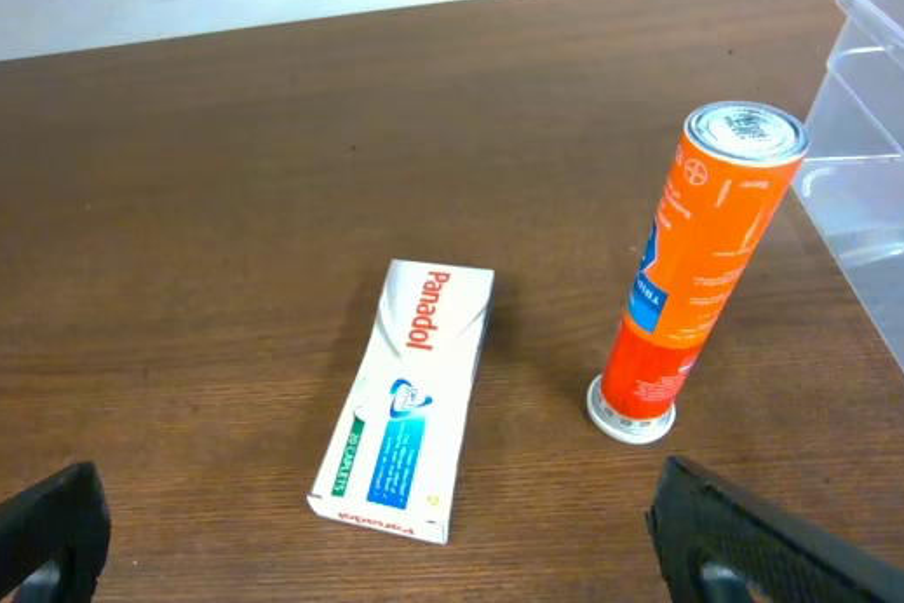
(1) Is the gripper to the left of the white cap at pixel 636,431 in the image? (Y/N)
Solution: Y
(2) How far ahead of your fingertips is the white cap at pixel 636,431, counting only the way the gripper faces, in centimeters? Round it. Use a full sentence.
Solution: Ignoring sideways offset, the white cap at pixel 636,431 is ahead of the fingertips along the gripper's axis by 11 cm.
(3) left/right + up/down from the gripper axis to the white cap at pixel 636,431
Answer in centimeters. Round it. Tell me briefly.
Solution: Move 10 cm right and 8 cm down.
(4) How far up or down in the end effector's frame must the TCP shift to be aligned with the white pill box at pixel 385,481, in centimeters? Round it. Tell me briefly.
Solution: It's 8 cm down in the gripper's frame.
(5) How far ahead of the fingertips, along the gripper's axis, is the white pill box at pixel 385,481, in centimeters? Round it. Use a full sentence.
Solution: The approach-axis offset between the TCP and the white pill box is 8 cm.
